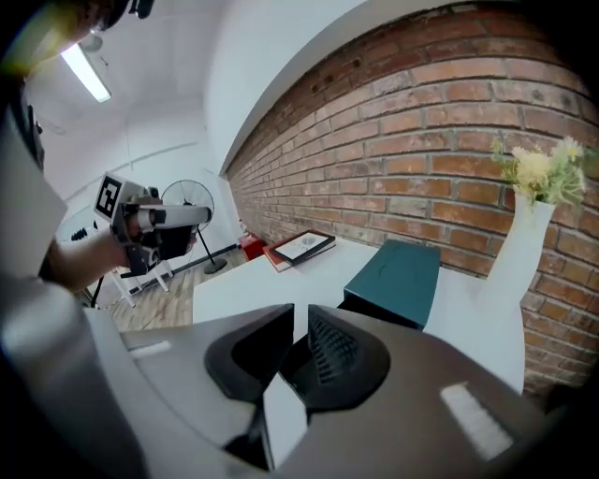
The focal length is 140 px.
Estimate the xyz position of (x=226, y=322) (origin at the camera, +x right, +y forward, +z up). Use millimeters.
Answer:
(-42, 65, -48)

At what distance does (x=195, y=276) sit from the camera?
1909mm

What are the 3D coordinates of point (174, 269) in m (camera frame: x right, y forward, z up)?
(-2.413, 2.071, -0.635)

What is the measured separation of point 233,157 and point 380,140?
1.62 metres

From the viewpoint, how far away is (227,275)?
482mm

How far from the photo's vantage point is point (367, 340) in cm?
6.5

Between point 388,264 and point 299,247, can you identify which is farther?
point 299,247

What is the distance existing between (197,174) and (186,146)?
552mm

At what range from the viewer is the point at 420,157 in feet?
0.88

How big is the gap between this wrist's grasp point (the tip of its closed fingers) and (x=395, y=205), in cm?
41.7

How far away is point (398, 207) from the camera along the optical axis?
1.213 feet

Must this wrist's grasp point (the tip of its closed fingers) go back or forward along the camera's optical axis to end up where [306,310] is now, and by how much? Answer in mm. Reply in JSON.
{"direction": "forward", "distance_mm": 194}

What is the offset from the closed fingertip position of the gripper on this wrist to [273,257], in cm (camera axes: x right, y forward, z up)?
(-9.6, 38.0, -2.3)

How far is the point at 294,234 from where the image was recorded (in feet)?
3.14

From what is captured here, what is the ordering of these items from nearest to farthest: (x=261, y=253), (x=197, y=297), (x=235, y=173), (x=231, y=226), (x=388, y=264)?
1. (x=388, y=264)
2. (x=197, y=297)
3. (x=261, y=253)
4. (x=235, y=173)
5. (x=231, y=226)

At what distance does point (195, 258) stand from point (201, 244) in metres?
0.31

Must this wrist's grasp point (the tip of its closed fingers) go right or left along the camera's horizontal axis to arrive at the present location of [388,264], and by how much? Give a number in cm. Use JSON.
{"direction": "right", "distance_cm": 20.0}

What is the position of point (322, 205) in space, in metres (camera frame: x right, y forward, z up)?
(0.089, 0.634, 0.142)

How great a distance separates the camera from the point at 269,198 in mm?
1092

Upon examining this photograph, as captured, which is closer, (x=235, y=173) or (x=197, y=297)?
(x=197, y=297)

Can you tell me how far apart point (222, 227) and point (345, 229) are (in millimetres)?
2566

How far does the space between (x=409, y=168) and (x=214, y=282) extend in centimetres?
71.5

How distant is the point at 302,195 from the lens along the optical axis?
0.73 m

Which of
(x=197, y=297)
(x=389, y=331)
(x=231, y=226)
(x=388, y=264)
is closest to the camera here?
(x=389, y=331)

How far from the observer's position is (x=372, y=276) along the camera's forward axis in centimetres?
26.6

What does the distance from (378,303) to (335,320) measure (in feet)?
0.53

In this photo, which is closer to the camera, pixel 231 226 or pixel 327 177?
pixel 327 177
